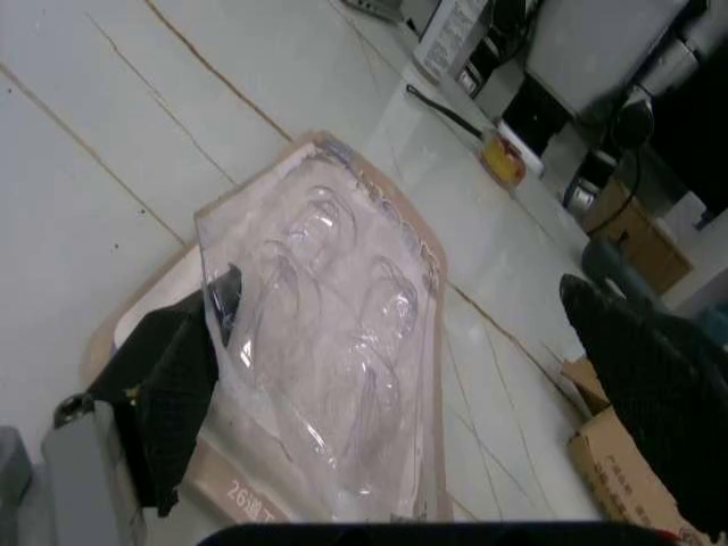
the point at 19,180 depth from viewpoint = 4.4 inches.
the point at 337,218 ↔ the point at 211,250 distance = 3.0 inches.
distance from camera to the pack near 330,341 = 6.0 inches.
